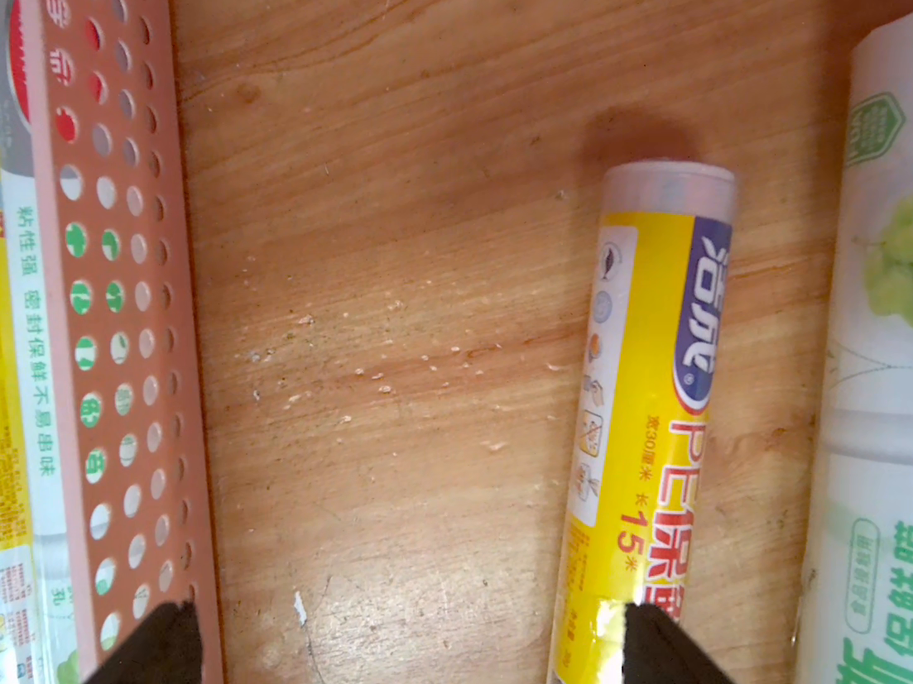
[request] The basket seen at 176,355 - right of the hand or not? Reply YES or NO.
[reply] NO
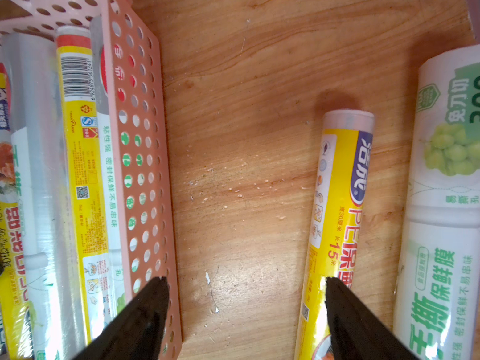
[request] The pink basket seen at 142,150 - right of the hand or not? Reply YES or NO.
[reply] NO
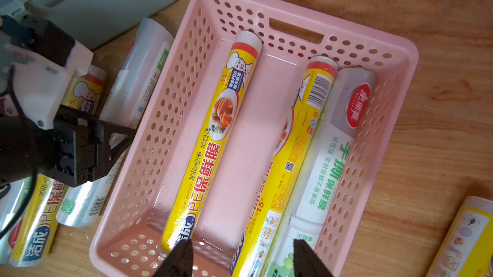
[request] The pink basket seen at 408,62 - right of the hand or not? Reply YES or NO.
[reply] YES
